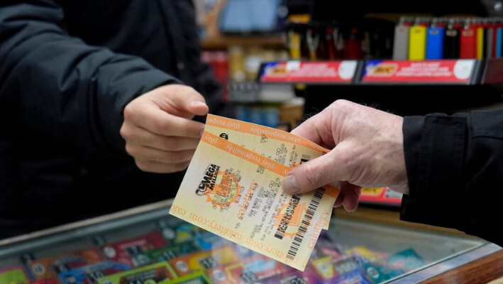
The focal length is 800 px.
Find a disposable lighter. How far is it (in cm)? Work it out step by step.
Position in the image: (401, 40)
Edges: (399, 59), (403, 17)
Apparent size = sqrt((403 - 399)**2 + (59 - 17)**2) = 42 px
Actual size ~ 6.4 cm
Distance = focal length * actual size / apparent size = 800 * 6.4 / 42 = 121.9 cm
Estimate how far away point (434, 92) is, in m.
1.234
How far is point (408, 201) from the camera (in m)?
0.858
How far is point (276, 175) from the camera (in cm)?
89.8
